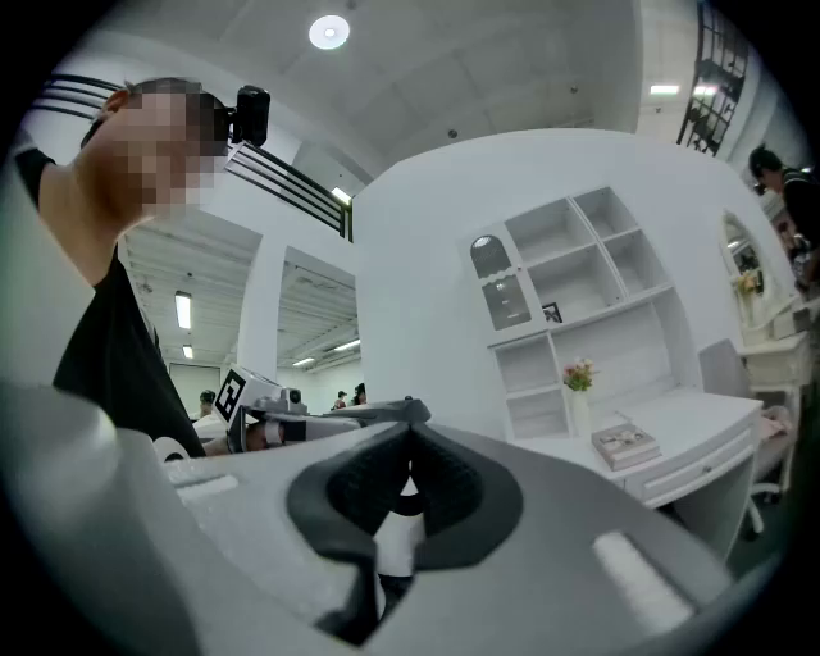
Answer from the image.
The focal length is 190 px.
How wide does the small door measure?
27.8 centimetres

